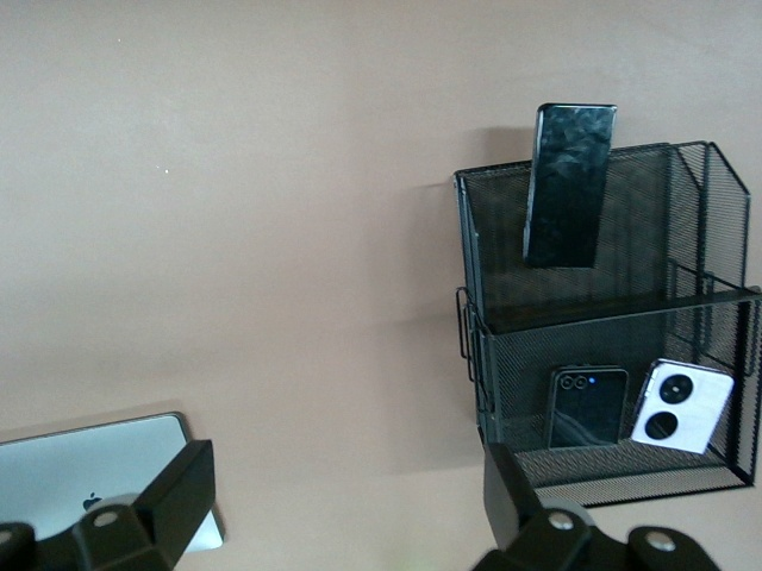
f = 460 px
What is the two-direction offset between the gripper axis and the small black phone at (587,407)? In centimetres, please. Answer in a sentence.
Aligning the claw with the small black phone at (587,407) in the gripper frame takes 21.8 cm to the right and 9.4 cm down.
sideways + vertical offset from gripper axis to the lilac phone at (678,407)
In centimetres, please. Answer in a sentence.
To center the lilac phone at (678,407) on the tool axis, the gripper moves 29.9 cm to the right and 8.9 cm down.
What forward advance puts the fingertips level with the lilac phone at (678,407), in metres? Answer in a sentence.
Depth-wise, along the approach, the lilac phone at (678,407) lies in front of the fingers by 0.268 m.
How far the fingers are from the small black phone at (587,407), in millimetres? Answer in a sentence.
The distance from the fingertips to the small black phone at (587,407) is 370 mm.
